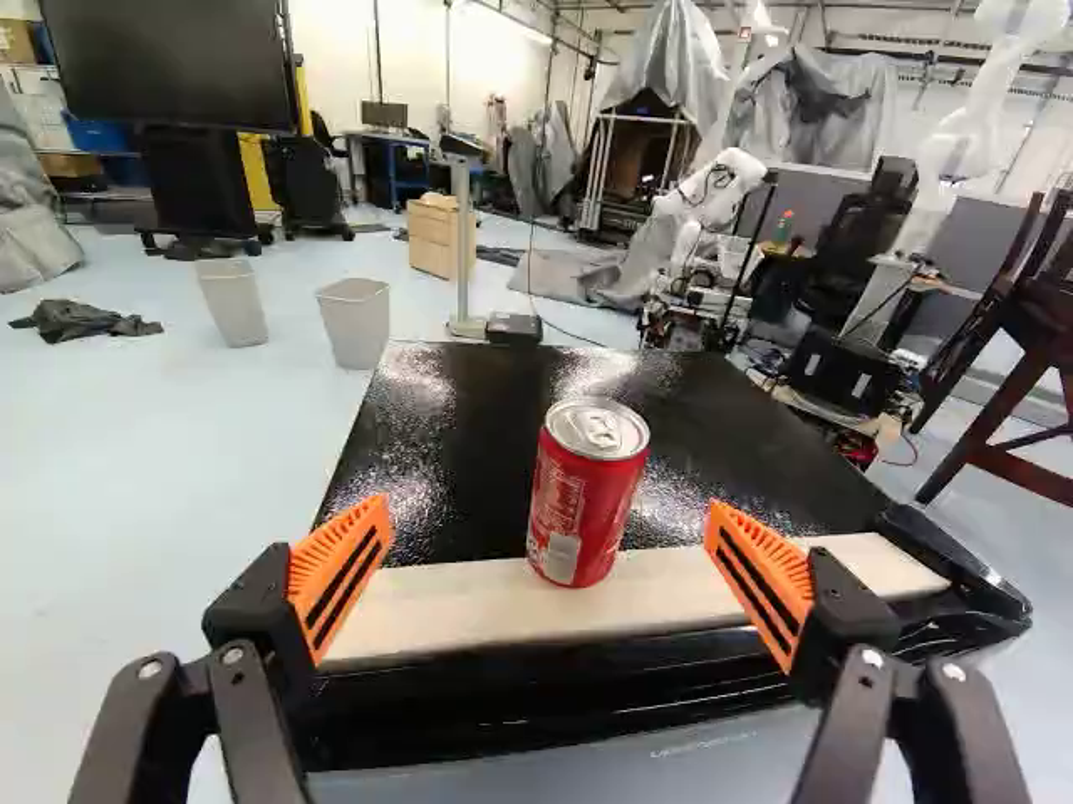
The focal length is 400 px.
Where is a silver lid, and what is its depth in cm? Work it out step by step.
Pixel: (597, 427)
Edge pixels: (549, 428), (647, 428)
Size in the image = 647 - 549 = 98 px
Real size ≈ 5.2 cm
Distance from the camera = focal length * real size / size in the image = 400 * 5.2 / 98 = 21.2 cm
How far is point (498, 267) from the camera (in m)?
4.106
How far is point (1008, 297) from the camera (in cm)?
158.5
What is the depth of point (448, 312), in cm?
288.8
